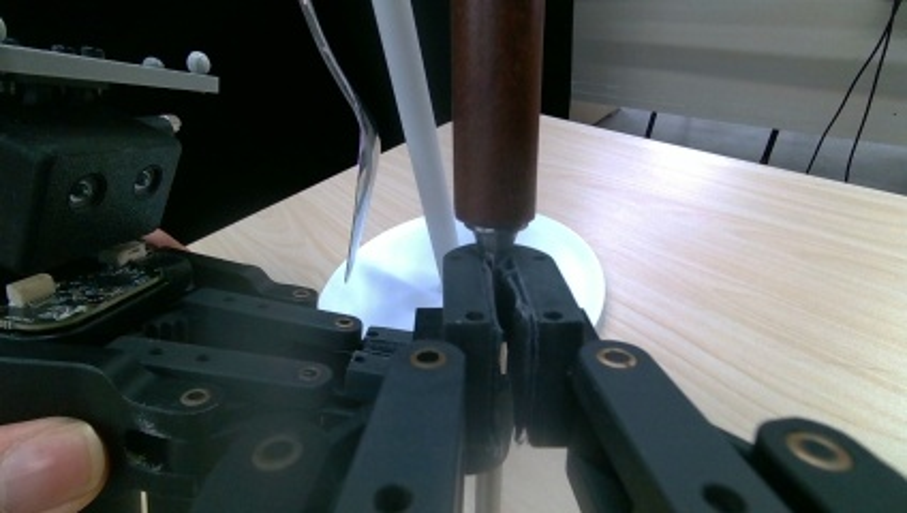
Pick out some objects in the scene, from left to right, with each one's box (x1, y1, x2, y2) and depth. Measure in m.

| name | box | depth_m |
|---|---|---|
| white plate | [319, 216, 605, 331] | 0.360 |
| white plastic stick | [372, 0, 458, 276] | 0.303 |

